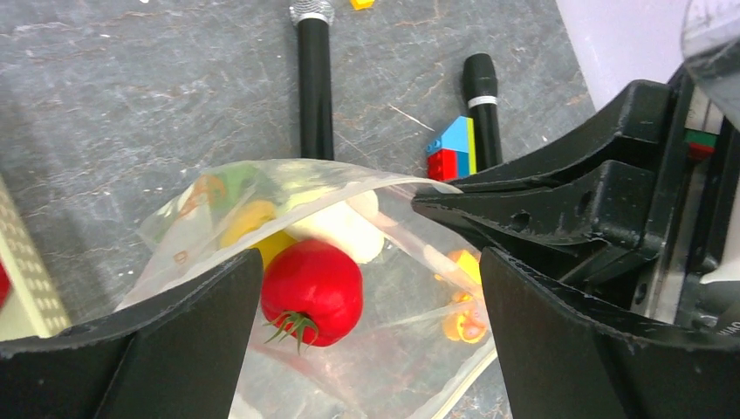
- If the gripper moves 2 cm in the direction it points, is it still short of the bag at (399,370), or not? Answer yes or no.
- yes
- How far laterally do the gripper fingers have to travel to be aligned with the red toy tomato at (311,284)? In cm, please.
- 4 cm left
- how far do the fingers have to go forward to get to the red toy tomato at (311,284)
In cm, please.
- approximately 5 cm
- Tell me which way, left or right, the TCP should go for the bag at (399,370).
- right
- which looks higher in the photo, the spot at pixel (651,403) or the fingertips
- the fingertips
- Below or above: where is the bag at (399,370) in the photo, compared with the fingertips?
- below
